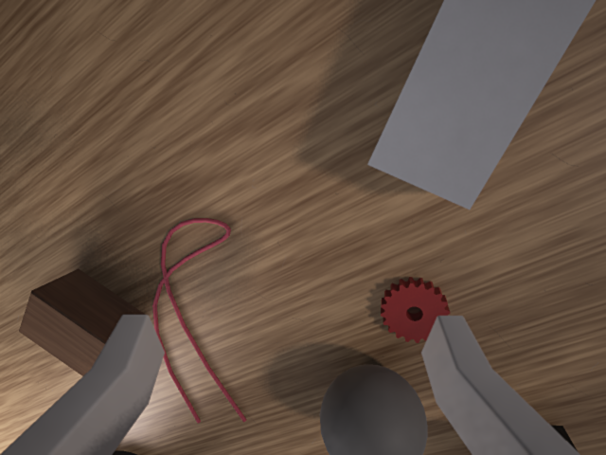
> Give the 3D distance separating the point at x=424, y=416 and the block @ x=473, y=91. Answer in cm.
18.1 cm
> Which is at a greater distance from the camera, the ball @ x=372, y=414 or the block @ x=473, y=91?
the ball
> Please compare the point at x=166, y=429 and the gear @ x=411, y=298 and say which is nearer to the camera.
the gear @ x=411, y=298
